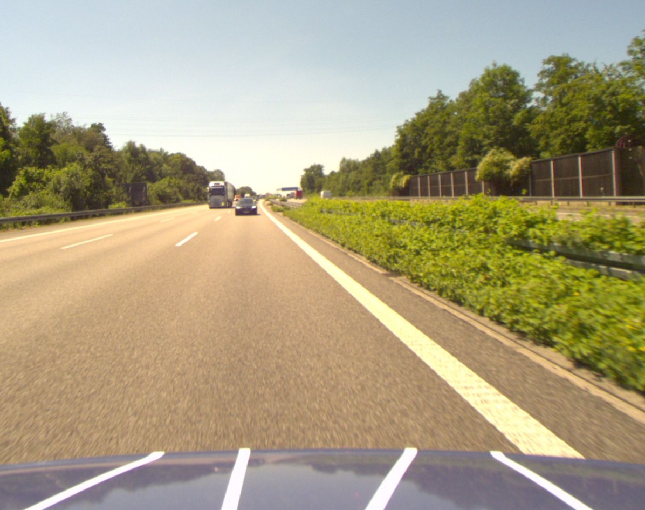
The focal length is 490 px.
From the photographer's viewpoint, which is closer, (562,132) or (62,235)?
(62,235)

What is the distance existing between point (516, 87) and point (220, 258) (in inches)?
1830

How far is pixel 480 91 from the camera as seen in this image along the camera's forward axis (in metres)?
52.0

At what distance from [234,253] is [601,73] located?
39.8 meters

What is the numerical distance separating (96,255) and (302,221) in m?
13.2

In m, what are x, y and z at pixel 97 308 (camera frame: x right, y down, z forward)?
(-3.48, 0.83, 7.17)

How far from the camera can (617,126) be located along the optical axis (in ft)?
117

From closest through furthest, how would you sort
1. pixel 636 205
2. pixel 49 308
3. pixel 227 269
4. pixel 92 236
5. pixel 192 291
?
pixel 49 308
pixel 192 291
pixel 227 269
pixel 92 236
pixel 636 205

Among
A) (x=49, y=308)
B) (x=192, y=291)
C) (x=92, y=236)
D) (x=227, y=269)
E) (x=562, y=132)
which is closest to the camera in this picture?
(x=49, y=308)

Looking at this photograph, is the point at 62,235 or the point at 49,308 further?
the point at 62,235

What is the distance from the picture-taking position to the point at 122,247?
52.5 ft

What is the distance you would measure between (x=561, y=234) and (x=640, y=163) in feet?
104

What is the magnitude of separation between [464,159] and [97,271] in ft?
178

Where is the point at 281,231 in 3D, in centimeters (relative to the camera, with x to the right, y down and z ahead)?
(-201, -108, 2204)

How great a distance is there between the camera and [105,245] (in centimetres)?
1683

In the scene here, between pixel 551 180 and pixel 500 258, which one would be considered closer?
pixel 500 258

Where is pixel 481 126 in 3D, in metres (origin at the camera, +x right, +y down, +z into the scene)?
(16.17, -13.79, 53.96)

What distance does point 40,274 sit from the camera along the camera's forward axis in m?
10.2

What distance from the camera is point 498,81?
51999mm

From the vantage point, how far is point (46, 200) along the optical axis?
3761cm

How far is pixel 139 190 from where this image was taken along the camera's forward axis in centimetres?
6477

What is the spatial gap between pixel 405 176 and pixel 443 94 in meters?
15.1

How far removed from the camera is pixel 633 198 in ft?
104
